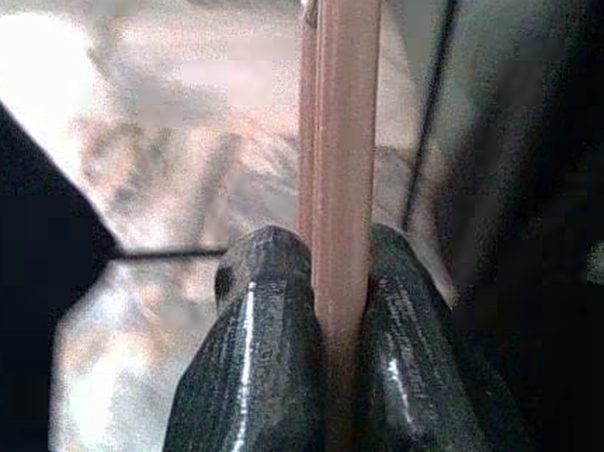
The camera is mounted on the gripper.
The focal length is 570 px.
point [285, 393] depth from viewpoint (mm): 60
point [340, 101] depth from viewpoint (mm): 65
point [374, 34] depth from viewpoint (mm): 65
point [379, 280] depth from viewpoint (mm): 73
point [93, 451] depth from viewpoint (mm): 718
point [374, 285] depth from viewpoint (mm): 72
